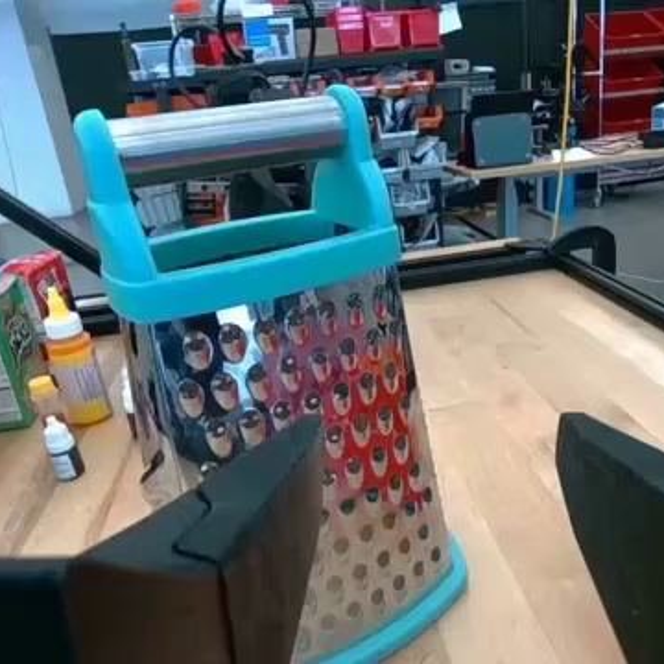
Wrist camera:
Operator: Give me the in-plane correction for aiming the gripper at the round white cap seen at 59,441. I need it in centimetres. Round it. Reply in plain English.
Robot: The move is 24 cm to the left and 17 cm down.
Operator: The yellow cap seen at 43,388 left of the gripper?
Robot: yes
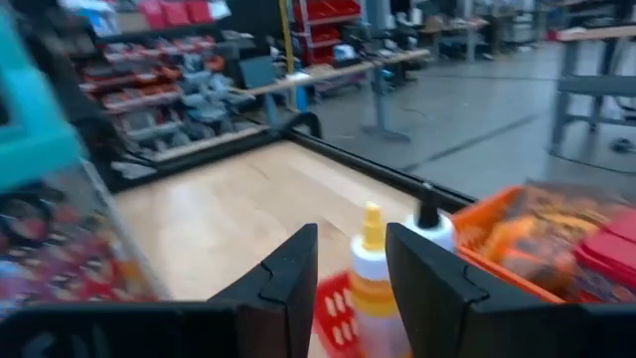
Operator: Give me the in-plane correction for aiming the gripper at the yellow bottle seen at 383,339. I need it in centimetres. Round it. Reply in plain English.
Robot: The move is 3 cm to the right and 10 cm down.
